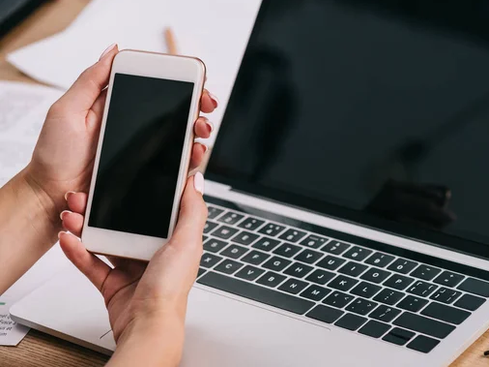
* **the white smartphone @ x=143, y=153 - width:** 6.4 centimetres.
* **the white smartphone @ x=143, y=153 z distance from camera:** 80.0 centimetres.
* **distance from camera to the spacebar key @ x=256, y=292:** 82.1 centimetres.
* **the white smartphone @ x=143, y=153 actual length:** 14.4 centimetres.
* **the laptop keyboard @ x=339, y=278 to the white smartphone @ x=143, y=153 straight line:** 16.8 centimetres.
